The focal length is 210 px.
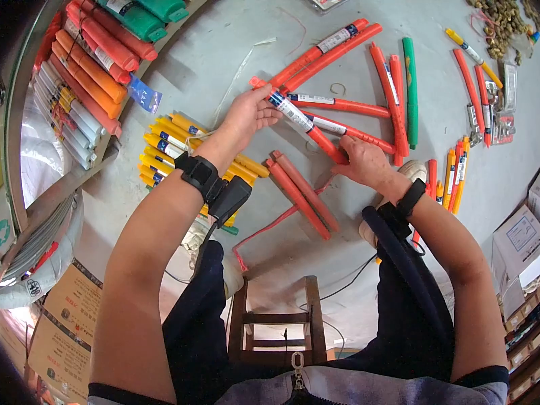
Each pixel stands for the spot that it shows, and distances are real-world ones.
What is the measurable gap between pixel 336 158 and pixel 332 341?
1040mm

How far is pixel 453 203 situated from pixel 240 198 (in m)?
0.572

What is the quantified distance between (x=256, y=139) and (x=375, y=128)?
0.791 ft

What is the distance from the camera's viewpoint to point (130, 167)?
1.407ft

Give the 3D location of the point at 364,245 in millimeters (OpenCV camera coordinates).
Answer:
(262, 120, 528)

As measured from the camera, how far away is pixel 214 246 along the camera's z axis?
1.206ft

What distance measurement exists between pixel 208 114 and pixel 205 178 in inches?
7.53

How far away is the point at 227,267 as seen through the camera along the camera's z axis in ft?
1.629

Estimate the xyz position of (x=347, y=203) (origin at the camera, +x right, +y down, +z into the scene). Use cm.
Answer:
(17.7, 0.3, 45.5)

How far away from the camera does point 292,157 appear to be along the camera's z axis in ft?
1.317

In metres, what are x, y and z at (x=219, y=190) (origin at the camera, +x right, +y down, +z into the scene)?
(-0.064, -0.014, 0.253)

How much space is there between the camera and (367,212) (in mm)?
327

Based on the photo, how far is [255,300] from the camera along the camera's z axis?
0.678 metres

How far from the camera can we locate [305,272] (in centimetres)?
58.2

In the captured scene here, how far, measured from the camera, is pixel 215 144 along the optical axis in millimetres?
249

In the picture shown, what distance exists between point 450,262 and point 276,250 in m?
0.412

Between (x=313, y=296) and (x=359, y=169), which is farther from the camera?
(x=313, y=296)

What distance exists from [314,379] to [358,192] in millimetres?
387

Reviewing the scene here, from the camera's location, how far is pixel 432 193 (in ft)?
1.331
